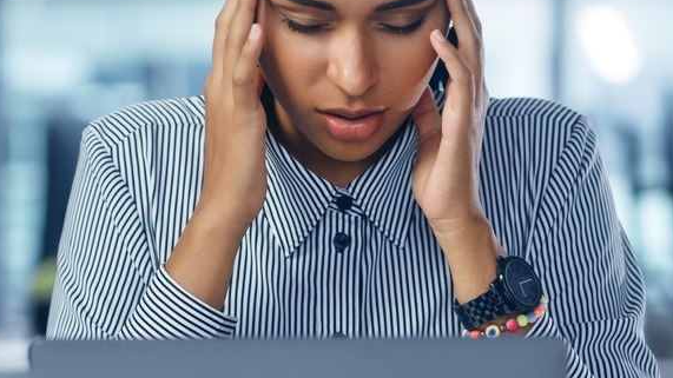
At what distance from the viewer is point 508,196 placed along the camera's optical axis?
57.4 inches

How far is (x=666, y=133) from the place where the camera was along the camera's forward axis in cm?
309

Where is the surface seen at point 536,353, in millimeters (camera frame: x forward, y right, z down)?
(738, 134, 111)

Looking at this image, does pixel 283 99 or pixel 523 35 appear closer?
pixel 283 99

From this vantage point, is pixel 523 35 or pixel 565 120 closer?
pixel 565 120

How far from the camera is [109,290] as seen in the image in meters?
1.35

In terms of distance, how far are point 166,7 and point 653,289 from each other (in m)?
3.33

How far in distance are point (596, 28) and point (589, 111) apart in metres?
0.42

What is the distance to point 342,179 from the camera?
143 centimetres

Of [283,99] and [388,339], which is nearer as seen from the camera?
[388,339]

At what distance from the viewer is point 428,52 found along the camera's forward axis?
1278 millimetres

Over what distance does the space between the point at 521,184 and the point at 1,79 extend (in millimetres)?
4636

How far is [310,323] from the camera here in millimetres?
1355

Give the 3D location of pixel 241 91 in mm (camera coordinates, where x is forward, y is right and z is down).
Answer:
(1284, -112, -115)

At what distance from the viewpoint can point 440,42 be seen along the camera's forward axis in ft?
4.17

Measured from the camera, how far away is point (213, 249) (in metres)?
1.23

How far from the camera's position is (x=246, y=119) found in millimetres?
1285

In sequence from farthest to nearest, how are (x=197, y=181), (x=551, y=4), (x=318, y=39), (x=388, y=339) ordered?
(x=551, y=4), (x=197, y=181), (x=318, y=39), (x=388, y=339)

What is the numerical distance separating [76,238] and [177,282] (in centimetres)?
22

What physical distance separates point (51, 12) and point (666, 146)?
12.0 ft

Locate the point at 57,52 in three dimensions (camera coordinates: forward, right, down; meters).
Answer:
(5.75, -1.47, -0.72)

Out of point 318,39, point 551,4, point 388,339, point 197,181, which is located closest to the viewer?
point 388,339

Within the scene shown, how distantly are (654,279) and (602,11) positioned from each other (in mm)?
2589
